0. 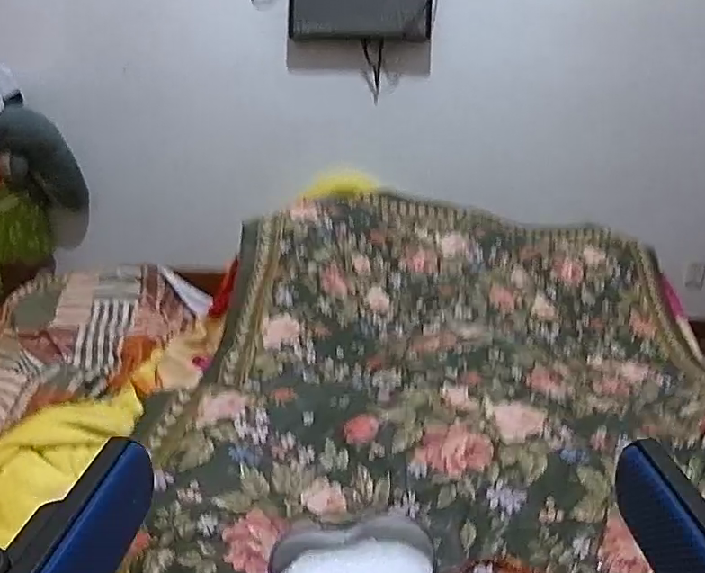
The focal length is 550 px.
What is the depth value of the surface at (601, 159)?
Approximately 1579 mm.
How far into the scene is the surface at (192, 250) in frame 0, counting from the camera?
Approximately 1741 mm.
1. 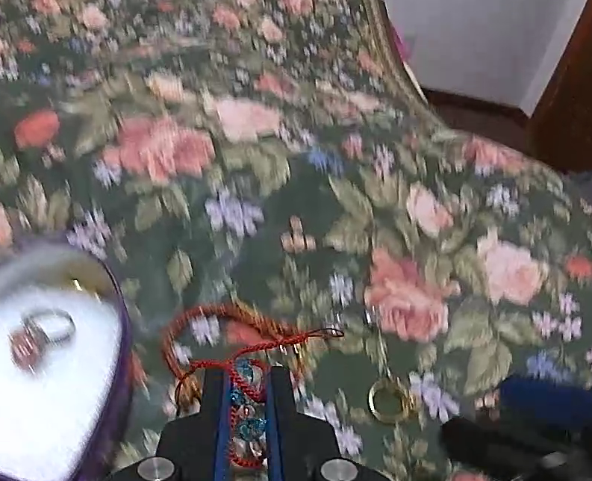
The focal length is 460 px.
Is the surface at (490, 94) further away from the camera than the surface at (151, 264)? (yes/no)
Yes.
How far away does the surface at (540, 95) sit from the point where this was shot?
Approximately 2023 mm.
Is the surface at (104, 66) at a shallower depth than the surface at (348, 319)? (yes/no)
No.
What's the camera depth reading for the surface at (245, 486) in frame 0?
Approximately 390 mm.
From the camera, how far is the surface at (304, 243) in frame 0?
Approximately 832 mm.
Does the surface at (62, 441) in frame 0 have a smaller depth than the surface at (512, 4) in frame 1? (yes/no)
Yes.
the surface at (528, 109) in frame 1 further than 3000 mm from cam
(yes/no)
No.
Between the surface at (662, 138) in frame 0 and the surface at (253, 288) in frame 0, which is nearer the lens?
The surface at (253, 288) in frame 0.
